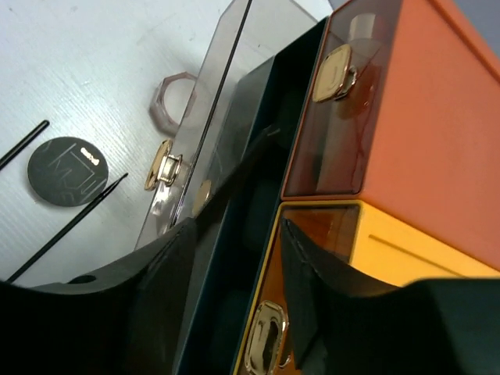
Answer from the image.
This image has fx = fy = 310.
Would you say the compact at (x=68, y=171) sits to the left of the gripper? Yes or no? yes
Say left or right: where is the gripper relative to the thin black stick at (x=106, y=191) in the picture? right
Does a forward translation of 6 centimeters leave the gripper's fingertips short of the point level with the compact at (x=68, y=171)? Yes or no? yes
